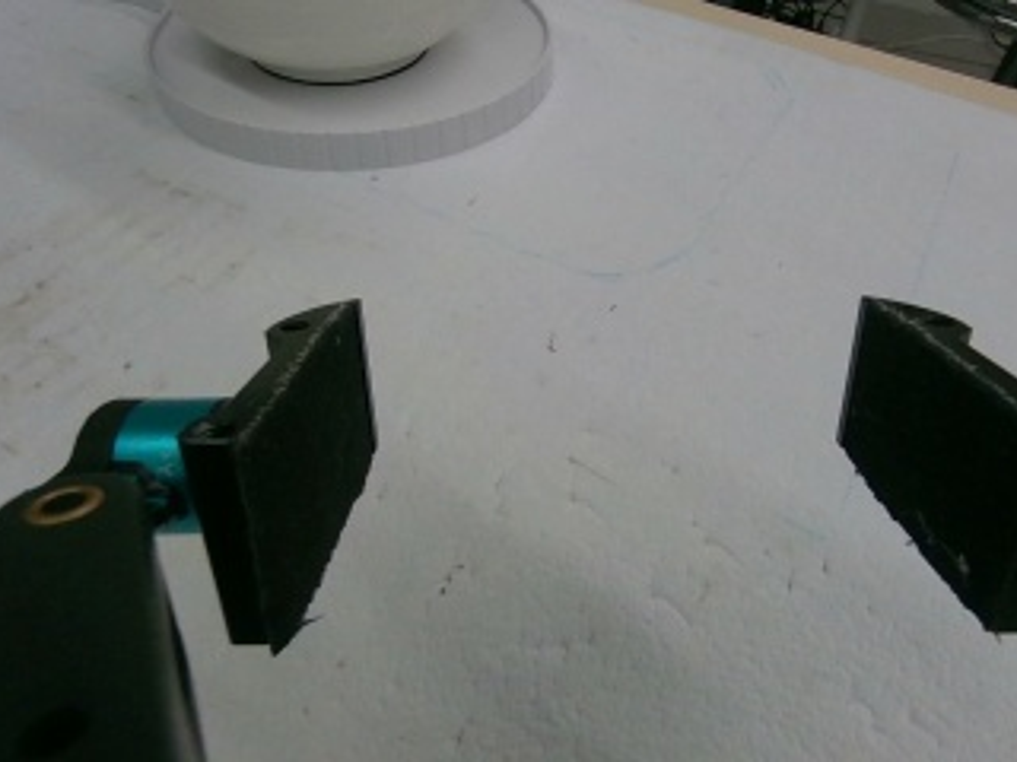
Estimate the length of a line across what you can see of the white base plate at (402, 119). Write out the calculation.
Actual size: about 14.9 cm
Edge pixels: (161, 95), (548, 80)
Size in the image = sqrt((548 - 161)^2 + (95 - 80)^2) = 387 px
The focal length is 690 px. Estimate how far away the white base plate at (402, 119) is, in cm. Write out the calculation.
Distance = focal length * actual size / size in the image = 690 * 14.9 / 387 = 26.6 cm
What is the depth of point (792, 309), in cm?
21.3
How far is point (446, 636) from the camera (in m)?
0.144
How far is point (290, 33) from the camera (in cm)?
23.4
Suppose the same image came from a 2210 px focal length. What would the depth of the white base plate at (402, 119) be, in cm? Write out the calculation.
Distance = focal length * actual size / size in the image = 2210 * 14.9 / 387 = 85.1 cm
